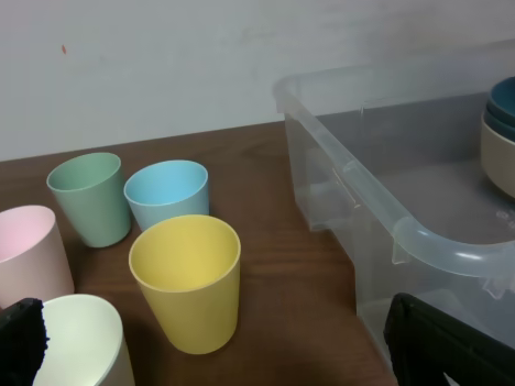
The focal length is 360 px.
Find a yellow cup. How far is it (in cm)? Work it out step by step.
Position in the image: (185, 253)
Edges: (167, 220), (228, 337)
Size in the image = √((228 - 167)² + (337 - 220)²) = 132 px
Actual size ≈ 9.9 cm
Distance from the camera = focal length · actual size / size in the image = 360 · 9.9 / 132 = 27.0 cm
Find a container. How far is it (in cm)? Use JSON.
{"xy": [444, 242], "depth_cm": 14.8}
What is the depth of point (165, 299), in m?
0.221
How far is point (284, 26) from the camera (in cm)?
51.5
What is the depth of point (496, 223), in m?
0.329
